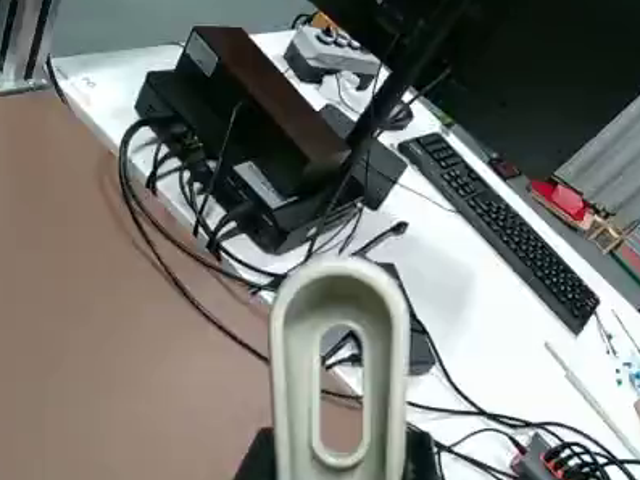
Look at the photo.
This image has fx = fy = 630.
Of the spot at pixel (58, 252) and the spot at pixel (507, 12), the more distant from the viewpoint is the spot at pixel (507, 12).
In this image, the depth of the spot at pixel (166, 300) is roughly 638 mm.
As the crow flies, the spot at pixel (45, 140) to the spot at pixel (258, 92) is 235 mm.
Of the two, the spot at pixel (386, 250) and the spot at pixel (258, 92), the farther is the spot at pixel (386, 250).
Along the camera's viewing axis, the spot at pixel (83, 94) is 780 mm out.
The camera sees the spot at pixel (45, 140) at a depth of 702 mm.
